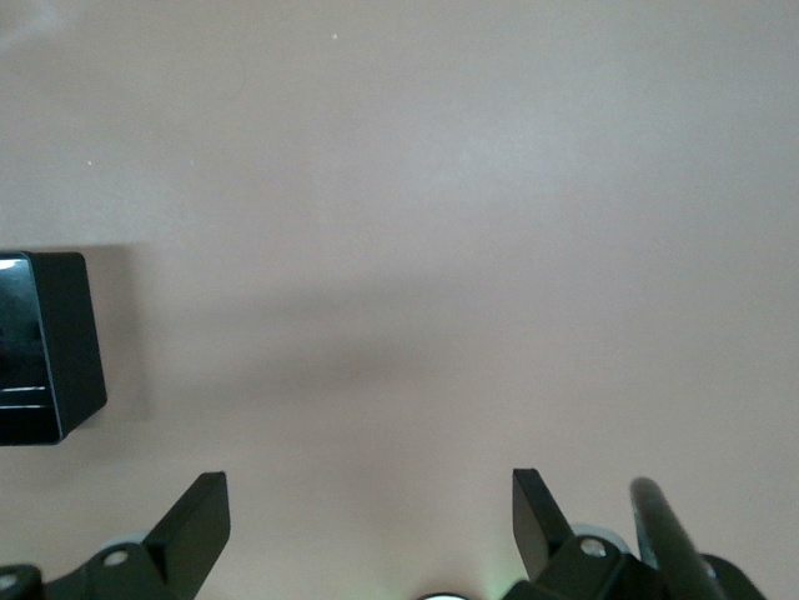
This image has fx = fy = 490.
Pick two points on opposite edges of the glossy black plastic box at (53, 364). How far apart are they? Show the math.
Real size ~ 24.2 cm
Edge pixels: (53, 253), (53, 443)
Size in pixels = 443 - 253 = 190 px
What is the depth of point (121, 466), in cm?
71.3
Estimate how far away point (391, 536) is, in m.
0.705
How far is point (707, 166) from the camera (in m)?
0.583
